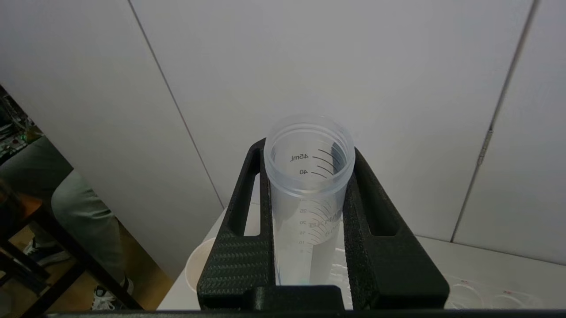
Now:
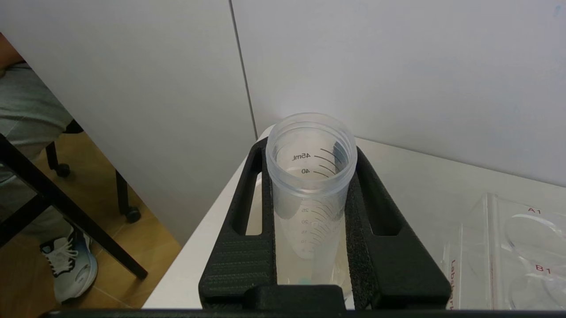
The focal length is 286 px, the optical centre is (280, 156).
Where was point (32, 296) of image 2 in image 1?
out of view
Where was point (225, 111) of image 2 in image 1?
[203, 196]
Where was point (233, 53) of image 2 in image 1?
[201, 166]
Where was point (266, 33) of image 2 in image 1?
[216, 158]
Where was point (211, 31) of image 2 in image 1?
[187, 156]
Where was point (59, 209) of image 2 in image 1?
[91, 272]
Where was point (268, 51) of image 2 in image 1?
[219, 165]
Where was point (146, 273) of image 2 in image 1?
out of view
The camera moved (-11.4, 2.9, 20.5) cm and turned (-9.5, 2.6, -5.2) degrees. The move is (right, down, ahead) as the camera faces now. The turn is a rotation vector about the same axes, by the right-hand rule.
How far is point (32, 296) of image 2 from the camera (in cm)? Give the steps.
In image 1: out of view, so can't triangulate
Depth: about 103.9 cm
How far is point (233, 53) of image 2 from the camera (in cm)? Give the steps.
In image 1: (201, 166)
Lens distortion: small
With the camera's turn undone = (201, 166) rotated by (9.5, -2.6, 5.2) degrees = (188, 110)
Parallax in y = 110 - 53 = 57 px
Pixels from centre = 110 - 156 = -46 px
Depth = (focal length * move down - pixels from centre * move ahead) / parallax = (286 * 2.9 - (-46) * 20.5) / 57 = (829.4 - (-943)) / 57 = 1772.4 / 57 = 31.1 cm
